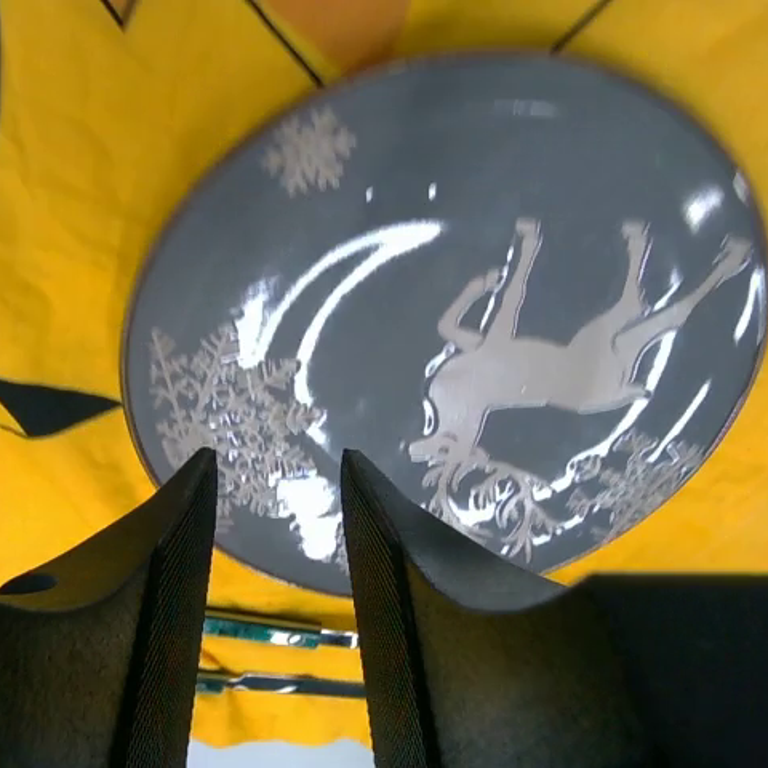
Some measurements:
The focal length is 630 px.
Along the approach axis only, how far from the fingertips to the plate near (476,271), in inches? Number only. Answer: 3
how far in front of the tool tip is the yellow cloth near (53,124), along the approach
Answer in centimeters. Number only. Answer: 9
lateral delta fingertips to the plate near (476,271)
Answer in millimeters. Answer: 63 right
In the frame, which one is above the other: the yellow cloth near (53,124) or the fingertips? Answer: the yellow cloth near (53,124)
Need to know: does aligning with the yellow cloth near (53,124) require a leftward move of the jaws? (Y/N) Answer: Y
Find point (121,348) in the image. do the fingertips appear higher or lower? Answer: lower
